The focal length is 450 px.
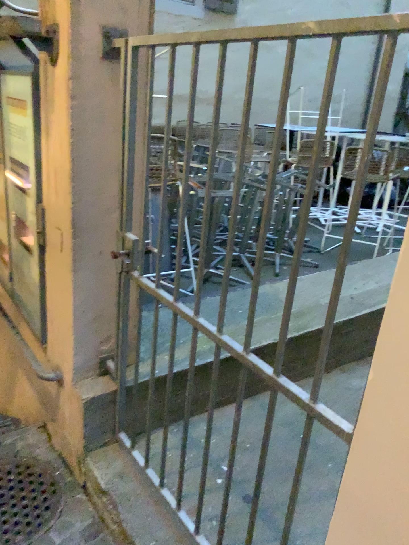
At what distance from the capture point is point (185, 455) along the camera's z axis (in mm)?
2043

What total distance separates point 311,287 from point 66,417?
6.52 feet

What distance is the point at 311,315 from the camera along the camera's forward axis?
295 centimetres

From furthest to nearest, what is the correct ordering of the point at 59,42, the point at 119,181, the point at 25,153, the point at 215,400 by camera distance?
the point at 25,153 > the point at 215,400 > the point at 119,181 > the point at 59,42

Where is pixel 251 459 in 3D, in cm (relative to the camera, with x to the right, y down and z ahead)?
(22, 90, 209)

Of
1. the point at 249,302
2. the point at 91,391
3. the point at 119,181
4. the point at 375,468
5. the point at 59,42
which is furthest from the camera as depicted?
the point at 91,391

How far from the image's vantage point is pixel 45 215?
2094 millimetres

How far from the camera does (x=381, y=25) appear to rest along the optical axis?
2.70 ft

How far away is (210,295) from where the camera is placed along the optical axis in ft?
10.1

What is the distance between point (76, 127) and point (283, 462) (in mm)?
1745

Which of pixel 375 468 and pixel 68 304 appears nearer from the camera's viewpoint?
pixel 375 468

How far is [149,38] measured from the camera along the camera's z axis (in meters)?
1.43

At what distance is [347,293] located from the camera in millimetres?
3182

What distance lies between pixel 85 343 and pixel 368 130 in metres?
1.56

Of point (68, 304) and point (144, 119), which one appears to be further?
point (68, 304)

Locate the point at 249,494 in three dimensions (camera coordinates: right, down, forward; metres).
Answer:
(0.20, 0.98, 1.93)

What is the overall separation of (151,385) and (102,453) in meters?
0.37

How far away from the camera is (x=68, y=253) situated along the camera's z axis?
1.85 meters

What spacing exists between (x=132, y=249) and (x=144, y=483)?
1.00 metres

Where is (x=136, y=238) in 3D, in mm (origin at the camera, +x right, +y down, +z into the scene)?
(-271, -113, 1813)

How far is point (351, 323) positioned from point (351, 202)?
2344 millimetres

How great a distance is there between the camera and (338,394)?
2660 mm

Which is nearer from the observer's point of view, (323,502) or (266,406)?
(266,406)
